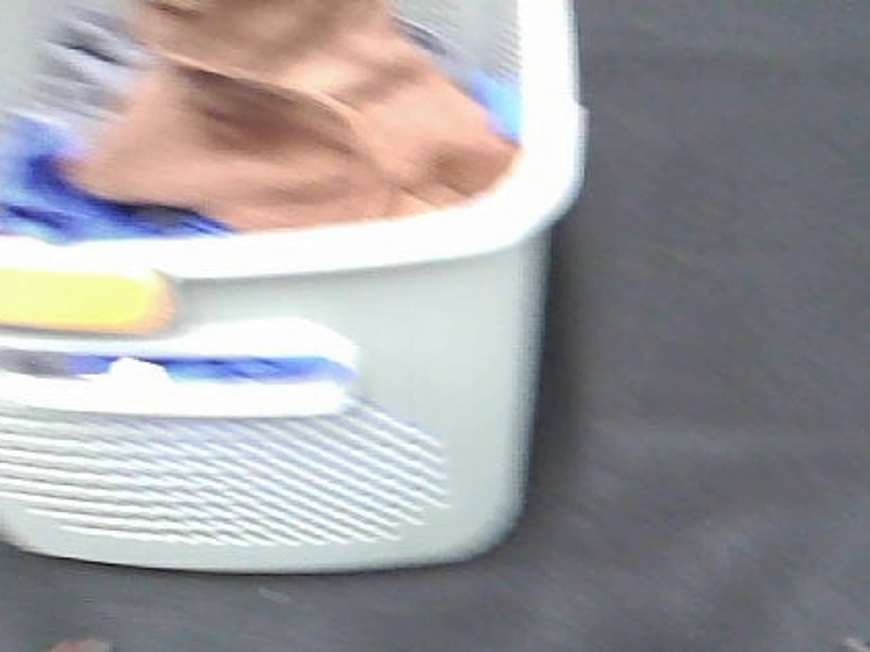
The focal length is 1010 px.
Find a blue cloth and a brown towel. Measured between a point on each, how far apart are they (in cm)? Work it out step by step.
Blue cloth: at (25, 173), depth: about 49.4 cm
Brown towel: at (307, 114), depth: about 47.1 cm
Difference in the image plane: about 14.1 cm
Depth difference = 49.4 - 47.1 = 2.3 cm
Distance = sqrt(difference in the image plane^2 + depth difference^2) = sqrt(14.1^2 + 2.3^2) = 14.3 cm
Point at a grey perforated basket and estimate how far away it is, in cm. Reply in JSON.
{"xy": [233, 412], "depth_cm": 33.2}
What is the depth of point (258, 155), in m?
0.484
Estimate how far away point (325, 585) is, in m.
0.441
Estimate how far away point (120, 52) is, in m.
0.551
